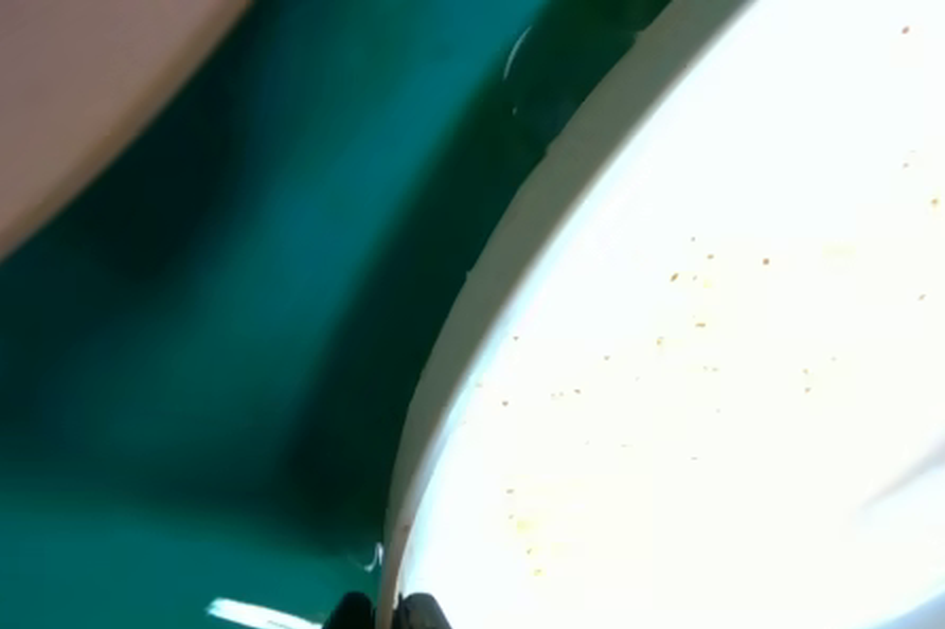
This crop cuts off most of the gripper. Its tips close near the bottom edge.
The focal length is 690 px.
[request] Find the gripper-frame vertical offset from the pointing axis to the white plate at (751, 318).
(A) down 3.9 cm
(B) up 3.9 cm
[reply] (B)
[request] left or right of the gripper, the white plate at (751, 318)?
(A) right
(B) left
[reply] (A)
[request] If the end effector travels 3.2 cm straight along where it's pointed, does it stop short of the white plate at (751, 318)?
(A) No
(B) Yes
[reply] (A)
